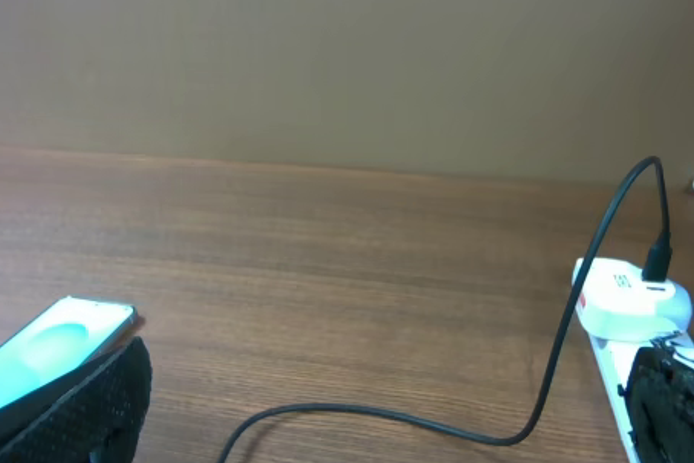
1. In the left-right direction, how far is the phone at x=80, y=326 from the fingers? Reply in plain English.
227 millimeters to the left, approximately.
2. Estimate the camera's range to the phone at x=80, y=326. Reply in plain English.
358 millimeters or so.
